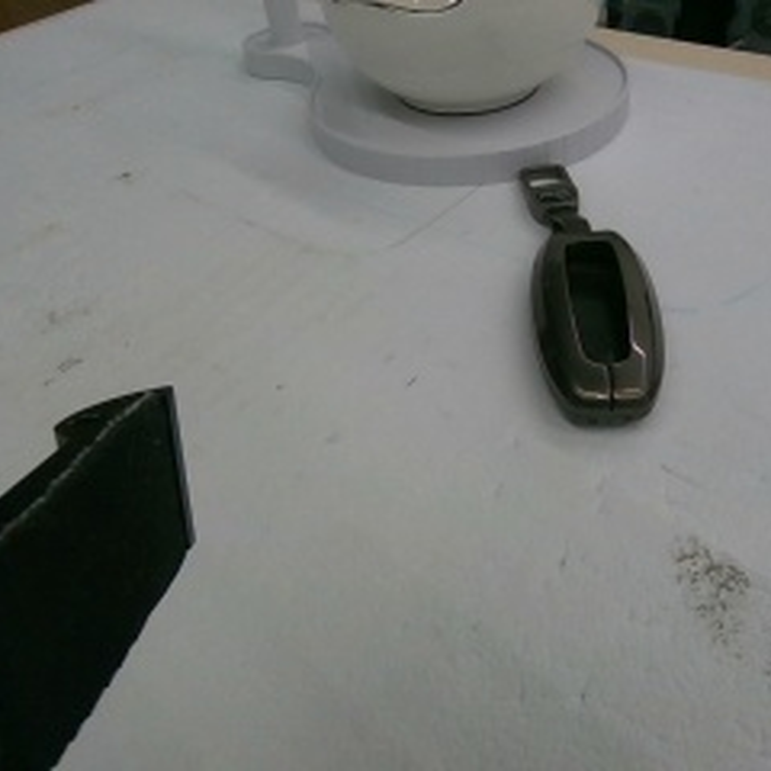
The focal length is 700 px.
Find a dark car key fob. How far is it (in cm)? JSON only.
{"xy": [595, 322], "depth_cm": 22.3}
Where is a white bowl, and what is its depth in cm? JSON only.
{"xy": [460, 49], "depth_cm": 29.2}
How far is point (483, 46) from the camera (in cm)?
29.2
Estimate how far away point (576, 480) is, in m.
0.196
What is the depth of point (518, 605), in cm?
17.1
